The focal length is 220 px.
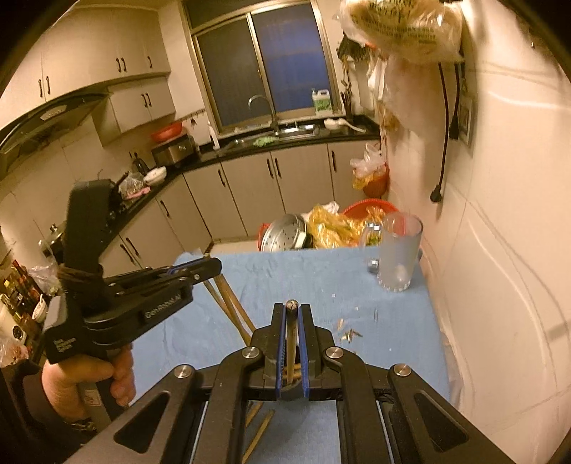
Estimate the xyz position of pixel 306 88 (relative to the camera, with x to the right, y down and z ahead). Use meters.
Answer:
(0.145, -1.356, 1.449)

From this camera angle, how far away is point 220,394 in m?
0.056

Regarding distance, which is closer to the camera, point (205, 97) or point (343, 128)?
point (343, 128)

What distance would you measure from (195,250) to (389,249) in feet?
5.143

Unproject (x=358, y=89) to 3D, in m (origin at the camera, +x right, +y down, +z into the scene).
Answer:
(0.505, -1.192, 1.228)

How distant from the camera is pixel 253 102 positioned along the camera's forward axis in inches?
62.51

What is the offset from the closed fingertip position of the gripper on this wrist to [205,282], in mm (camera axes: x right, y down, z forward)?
(-97, -2, 106)

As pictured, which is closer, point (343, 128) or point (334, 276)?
point (334, 276)

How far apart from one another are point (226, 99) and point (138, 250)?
149.1cm

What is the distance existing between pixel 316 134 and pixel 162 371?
1.438m

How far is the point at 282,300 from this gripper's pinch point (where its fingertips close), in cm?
34.0

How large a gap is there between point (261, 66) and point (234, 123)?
603 millimetres

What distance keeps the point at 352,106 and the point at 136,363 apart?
192.6 centimetres

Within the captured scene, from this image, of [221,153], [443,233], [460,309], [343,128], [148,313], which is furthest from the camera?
[221,153]

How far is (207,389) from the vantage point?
6.3cm

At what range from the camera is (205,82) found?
143.5 centimetres

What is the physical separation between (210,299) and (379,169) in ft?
3.391

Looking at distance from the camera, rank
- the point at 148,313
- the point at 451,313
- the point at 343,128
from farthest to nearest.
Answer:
the point at 343,128, the point at 451,313, the point at 148,313

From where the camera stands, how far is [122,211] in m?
1.061

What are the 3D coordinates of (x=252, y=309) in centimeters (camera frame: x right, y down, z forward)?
(-7.9, 12.4, 45.9)

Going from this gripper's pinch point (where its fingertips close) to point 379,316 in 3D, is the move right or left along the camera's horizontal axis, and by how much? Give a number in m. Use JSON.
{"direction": "right", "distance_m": 0.174}

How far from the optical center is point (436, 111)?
1.150 ft

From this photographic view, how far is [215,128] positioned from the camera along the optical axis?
1.707m

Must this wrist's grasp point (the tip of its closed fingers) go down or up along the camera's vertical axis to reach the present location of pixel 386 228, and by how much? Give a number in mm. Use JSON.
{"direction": "up", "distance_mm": 78}

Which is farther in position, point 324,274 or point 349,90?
point 349,90

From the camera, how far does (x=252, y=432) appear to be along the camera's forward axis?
0.263 meters

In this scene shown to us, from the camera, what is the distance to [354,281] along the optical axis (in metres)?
0.464
